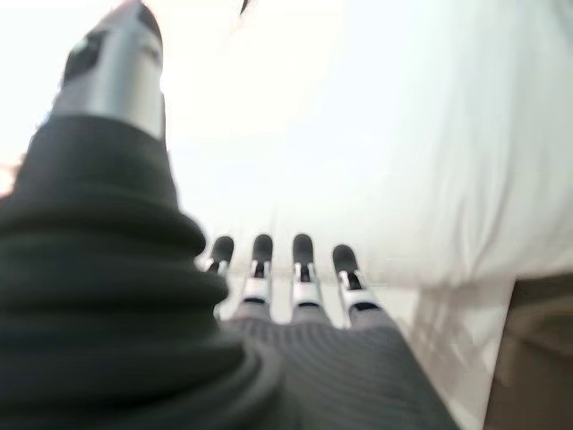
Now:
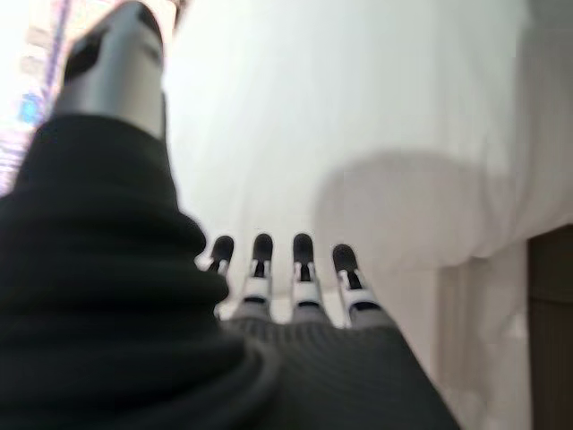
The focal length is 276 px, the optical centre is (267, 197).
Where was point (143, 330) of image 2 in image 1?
on the gripper
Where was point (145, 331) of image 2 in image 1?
on the gripper
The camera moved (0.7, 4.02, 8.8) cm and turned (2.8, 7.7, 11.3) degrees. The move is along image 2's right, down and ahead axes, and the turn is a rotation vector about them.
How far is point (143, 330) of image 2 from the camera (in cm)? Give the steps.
Match in image 1: it moves with the camera, so can't triangulate
Depth by eye: about 5.1 cm
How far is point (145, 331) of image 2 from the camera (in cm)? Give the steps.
Match in image 1: it moves with the camera, so can't triangulate
Depth by eye: about 5.2 cm
